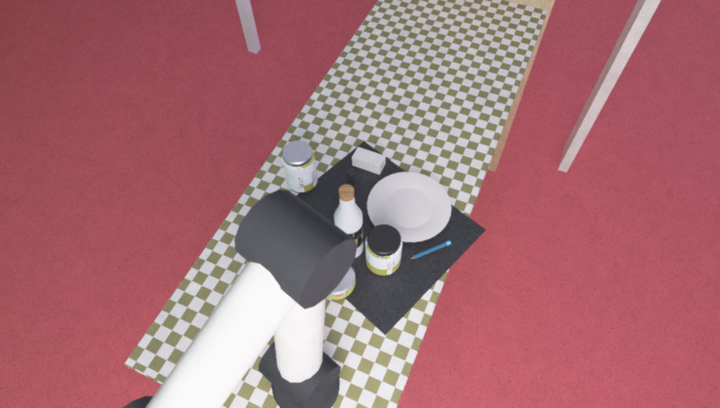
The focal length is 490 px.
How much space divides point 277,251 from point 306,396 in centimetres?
38.1

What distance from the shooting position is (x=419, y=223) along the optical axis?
1.179 metres

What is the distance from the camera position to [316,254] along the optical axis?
21.11 inches

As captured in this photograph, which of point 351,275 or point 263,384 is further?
point 351,275

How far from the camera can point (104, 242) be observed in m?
2.191

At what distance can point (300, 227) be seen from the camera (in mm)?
556

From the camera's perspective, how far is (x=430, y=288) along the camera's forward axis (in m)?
1.093

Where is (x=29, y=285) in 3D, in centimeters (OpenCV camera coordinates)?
(-140.6, 34.5, 208.3)

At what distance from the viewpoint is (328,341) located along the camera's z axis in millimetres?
1031

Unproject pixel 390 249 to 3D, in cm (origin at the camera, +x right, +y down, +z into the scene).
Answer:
(6.3, 9.5, 102.8)

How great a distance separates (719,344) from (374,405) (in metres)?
1.651

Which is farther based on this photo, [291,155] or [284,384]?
[291,155]

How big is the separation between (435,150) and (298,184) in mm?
383

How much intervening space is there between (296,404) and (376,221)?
47.4 cm

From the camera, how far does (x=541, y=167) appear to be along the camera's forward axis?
7.791 feet

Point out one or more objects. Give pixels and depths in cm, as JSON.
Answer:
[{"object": "jar", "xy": [383, 249], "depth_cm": 102.8}, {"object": "box", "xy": [368, 161], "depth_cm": 124.6}, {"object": "bottle", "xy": [350, 216], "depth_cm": 100.1}, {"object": "plate", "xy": [410, 205], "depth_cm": 120.8}]

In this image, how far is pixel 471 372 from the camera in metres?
1.848

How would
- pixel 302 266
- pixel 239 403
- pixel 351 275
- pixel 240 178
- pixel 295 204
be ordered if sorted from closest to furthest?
pixel 302 266
pixel 295 204
pixel 239 403
pixel 351 275
pixel 240 178
